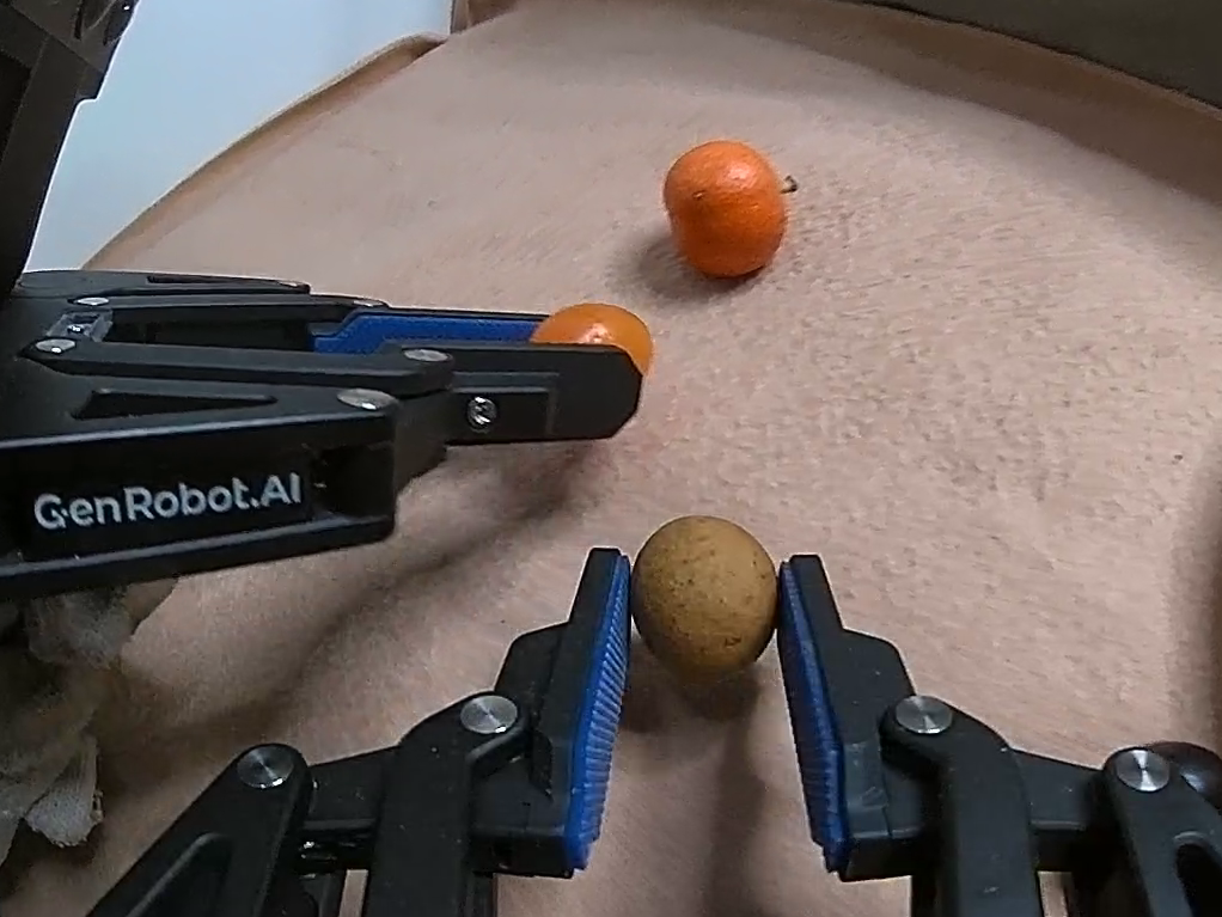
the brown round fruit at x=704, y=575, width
2.6 cm

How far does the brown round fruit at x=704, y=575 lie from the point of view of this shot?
11.3 cm

